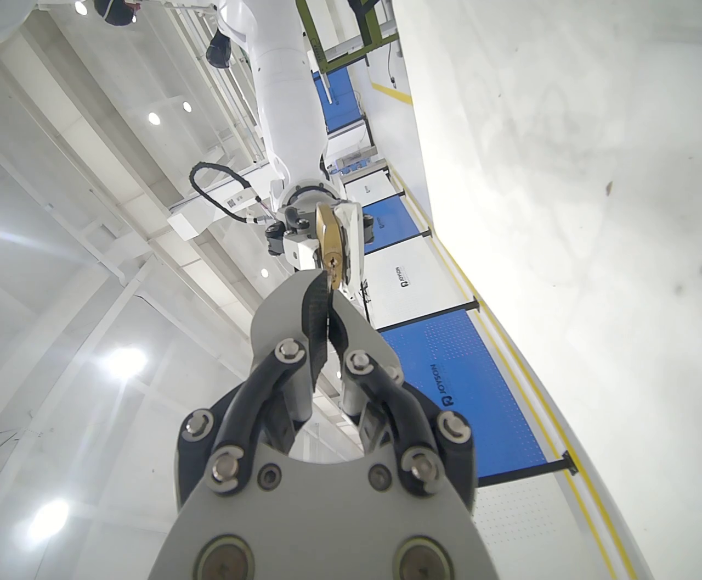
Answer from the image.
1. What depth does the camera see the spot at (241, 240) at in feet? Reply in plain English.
The spot at (241, 240) sits about 16.5 ft away.
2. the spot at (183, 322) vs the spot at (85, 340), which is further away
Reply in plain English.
The spot at (183, 322) is the more distant one.
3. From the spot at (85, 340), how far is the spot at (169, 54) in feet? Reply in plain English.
It comes to 15.0 ft.
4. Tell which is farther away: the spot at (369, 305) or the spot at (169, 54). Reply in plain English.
That's the spot at (169, 54).
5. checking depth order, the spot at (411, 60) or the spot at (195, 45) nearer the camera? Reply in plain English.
It's the spot at (411, 60).
